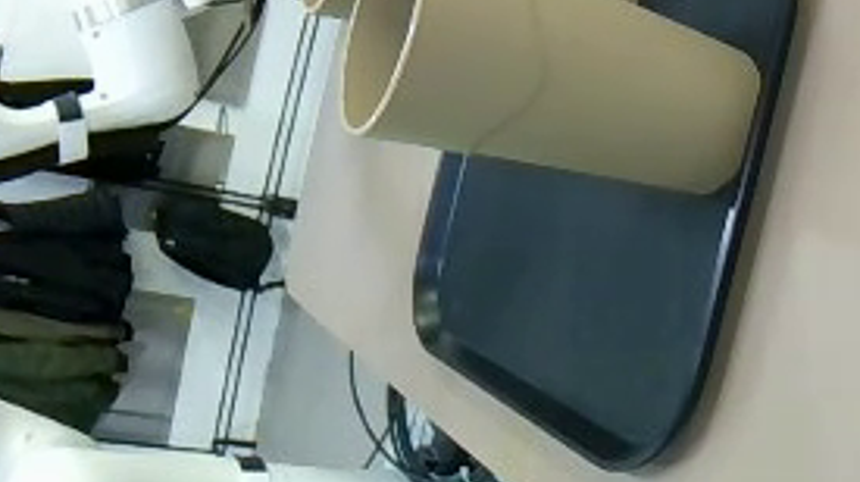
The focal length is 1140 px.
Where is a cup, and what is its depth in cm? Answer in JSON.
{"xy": [480, 51], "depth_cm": 38.8}
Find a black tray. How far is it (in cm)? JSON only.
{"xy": [570, 289], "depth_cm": 59.0}
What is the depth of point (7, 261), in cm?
362.8
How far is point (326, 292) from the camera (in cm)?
97.6
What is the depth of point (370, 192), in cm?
90.8
